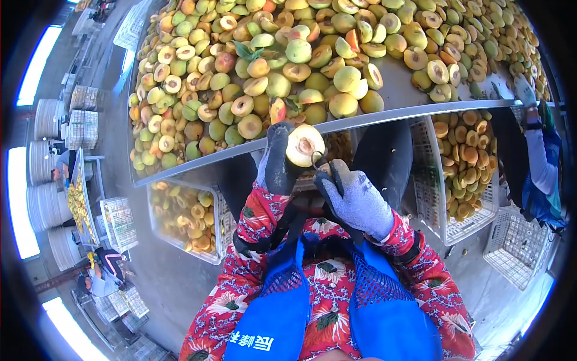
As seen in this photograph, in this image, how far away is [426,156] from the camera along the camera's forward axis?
54.1 centimetres

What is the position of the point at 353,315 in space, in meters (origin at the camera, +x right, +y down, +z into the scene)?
(0.081, 0.185, 0.178)

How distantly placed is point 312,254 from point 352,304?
18.5 centimetres

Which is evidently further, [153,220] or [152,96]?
[153,220]

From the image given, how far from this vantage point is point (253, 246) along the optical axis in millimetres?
310

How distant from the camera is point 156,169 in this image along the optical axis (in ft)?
1.756

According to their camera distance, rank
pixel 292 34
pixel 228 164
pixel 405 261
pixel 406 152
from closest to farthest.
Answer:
pixel 405 261, pixel 292 34, pixel 406 152, pixel 228 164

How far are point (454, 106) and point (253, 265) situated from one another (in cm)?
57.3

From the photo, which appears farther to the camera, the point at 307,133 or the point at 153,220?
the point at 153,220

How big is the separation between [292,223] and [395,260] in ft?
0.915

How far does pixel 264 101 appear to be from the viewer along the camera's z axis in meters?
0.417

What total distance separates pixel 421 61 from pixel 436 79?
6.0cm

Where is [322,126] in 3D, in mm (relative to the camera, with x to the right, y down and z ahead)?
(64, -95, 366)

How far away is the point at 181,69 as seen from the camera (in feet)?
1.413

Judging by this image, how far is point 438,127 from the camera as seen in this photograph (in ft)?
1.549

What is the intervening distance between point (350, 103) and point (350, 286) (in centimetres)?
34.4

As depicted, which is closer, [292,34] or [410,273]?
[410,273]

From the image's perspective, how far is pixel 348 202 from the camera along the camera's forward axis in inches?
9.72

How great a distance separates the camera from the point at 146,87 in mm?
417

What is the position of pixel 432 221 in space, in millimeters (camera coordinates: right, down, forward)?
(568, 192, 564)

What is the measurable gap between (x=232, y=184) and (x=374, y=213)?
38.6cm

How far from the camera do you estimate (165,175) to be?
0.489 meters

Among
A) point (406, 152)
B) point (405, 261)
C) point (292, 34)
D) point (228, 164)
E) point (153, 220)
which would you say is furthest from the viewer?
point (153, 220)
